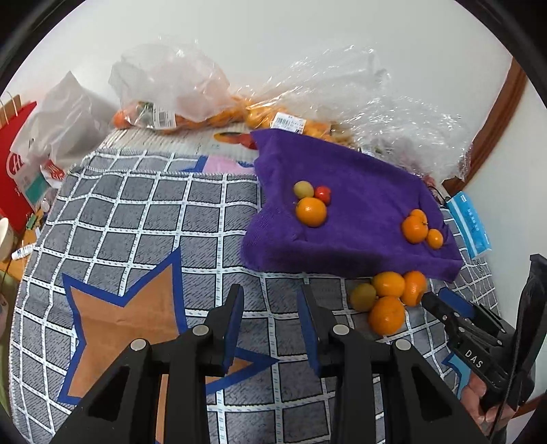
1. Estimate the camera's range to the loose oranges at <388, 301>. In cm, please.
About 17.6 centimetres
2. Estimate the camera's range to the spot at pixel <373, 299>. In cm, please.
About 18.0 centimetres
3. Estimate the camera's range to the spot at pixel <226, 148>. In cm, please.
About 28.5 centimetres
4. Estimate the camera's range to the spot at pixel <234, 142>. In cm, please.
About 30.0 centimetres
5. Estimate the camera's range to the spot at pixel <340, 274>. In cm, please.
About 20.4 centimetres
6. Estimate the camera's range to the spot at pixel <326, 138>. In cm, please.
About 33.9 centimetres
